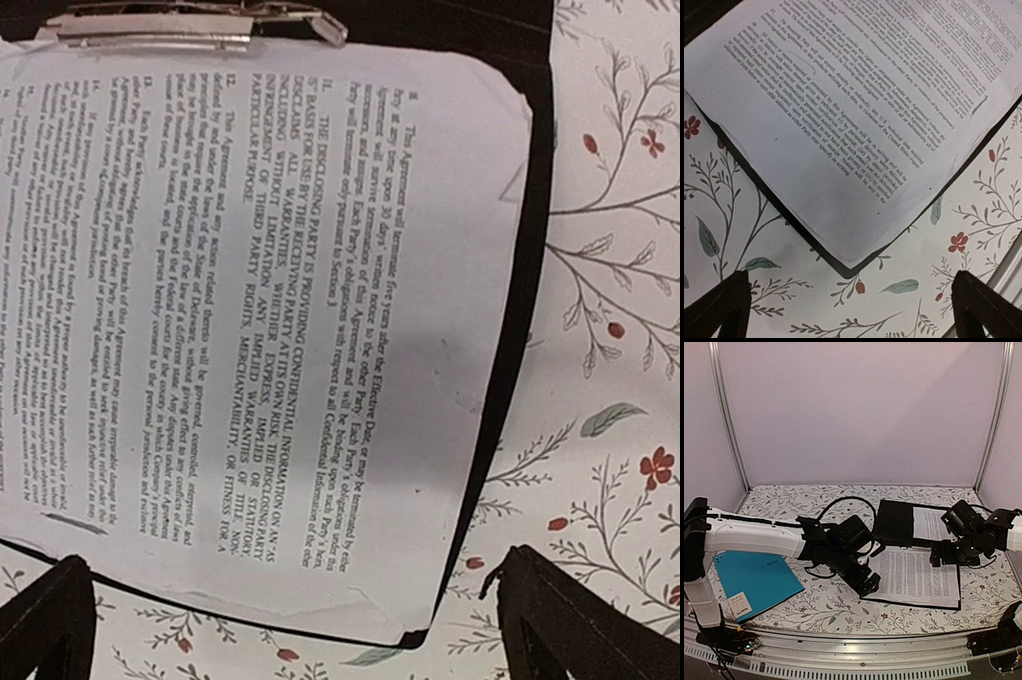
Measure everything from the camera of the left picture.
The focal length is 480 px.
The folder at (508, 356) — how far ahead of the fingertips along the approach axis?
Options: 0.037 metres | 0.019 metres | 0.148 metres | 0.074 metres
Answer: 0.074 metres
The files at (206, 283) — how far ahead of the fingertips along the approach axis?
Options: 0.082 metres | 0.040 metres
Answer: 0.082 metres
Need to align with the folder at (508, 356): what's my horizontal and vertical correction?
Options: 0.073 metres left; 0.016 metres up | 0.073 metres right; 0.016 metres up
Answer: 0.073 metres right; 0.016 metres up
How far should the hand move laterally to line up with the files at (206, 283)?
Options: 0.028 metres right | 0.028 metres left
Answer: 0.028 metres left
